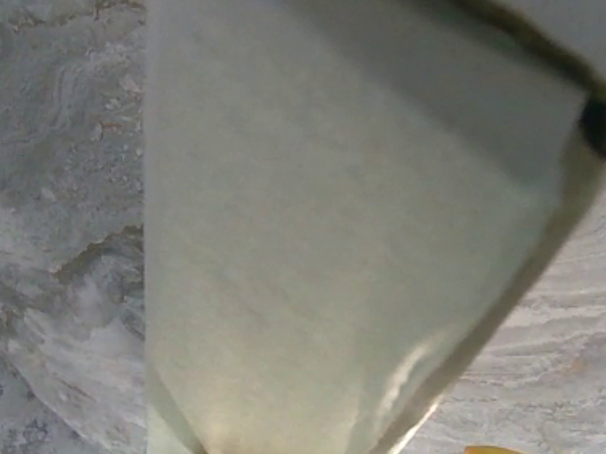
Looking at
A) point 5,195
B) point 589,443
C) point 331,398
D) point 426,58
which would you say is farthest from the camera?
point 5,195

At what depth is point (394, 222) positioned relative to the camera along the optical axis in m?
0.060

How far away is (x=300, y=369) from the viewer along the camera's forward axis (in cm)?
7.6

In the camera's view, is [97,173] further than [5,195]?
No

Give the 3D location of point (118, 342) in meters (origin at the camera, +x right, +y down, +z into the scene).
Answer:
(-0.126, 0.079, 0.436)

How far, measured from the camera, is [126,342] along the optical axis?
1.408 ft

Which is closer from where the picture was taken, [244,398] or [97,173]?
[244,398]

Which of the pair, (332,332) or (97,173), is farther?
(97,173)

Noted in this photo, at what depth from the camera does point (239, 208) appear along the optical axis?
70mm

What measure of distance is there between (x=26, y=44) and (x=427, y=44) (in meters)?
0.265

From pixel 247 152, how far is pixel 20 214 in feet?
1.200

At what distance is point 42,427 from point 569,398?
23.29 inches

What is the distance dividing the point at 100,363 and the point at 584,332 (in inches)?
14.76

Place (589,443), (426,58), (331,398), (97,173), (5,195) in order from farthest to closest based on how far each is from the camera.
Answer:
(5,195) → (97,173) → (589,443) → (331,398) → (426,58)

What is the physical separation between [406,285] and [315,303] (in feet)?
0.040

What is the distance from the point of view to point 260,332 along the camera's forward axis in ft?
0.254

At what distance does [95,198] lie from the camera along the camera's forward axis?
1.079 ft

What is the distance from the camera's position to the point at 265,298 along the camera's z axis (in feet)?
0.243

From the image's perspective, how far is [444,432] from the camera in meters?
0.293

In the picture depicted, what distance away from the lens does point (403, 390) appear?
7.0cm

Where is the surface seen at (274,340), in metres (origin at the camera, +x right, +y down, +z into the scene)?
(-0.003, 0.014, 0.077)

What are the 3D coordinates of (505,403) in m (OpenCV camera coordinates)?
(0.084, 0.073, 0.255)
